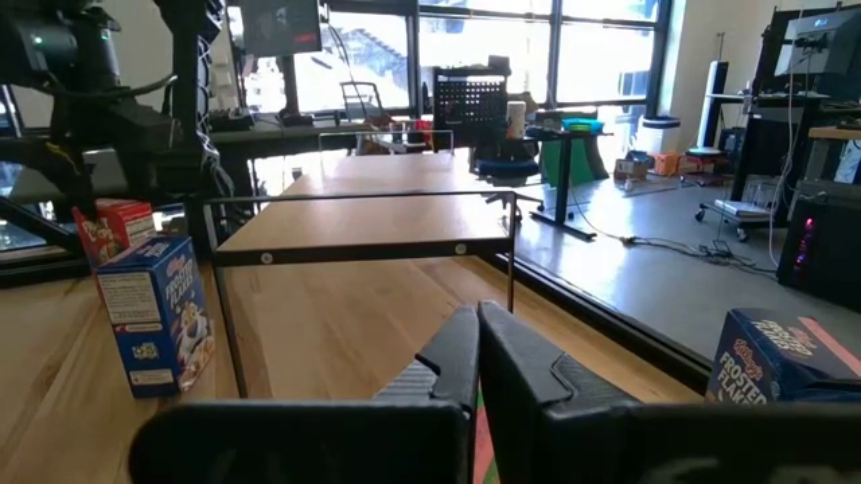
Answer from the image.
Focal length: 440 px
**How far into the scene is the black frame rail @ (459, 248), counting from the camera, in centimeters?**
29 cm

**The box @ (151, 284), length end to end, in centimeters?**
13 cm

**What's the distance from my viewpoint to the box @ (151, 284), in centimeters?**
33 cm

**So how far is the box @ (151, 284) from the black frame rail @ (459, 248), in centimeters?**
24 cm

